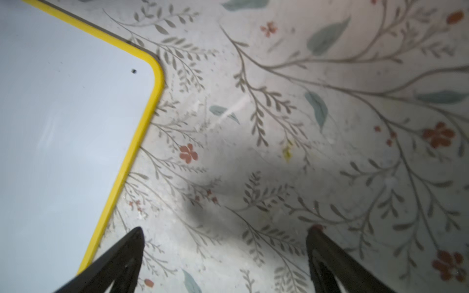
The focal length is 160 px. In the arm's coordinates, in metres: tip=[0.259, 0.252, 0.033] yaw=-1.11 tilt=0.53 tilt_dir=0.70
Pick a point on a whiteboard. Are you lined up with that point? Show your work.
Whiteboard: at (74, 96)
Where the gripper would land: (232, 220)
Error right in the image ≈ -0.133 m
Error up in the image ≈ 0.088 m
Image right, in the arm's axes = (cos(yaw), sin(yaw)) = (cos(-1.11), sin(-1.11)) = (0.445, -0.896)
Image up, in the arm's axes = (-sin(yaw), cos(yaw)) = (0.896, 0.445)
Move = error right × image right + error up × image up = -0.133 × (0.445, -0.896) + 0.088 × (0.896, 0.445) = (0.020, 0.158) m
New position = tip + move = (0.259, 0.252) + (0.020, 0.158) = (0.279, 0.410) m
Distance to move = √(0.020² + 0.158²) = 0.159 m
Lined up (within 0.02 m)? 0.159 ≥ 0.02, so no
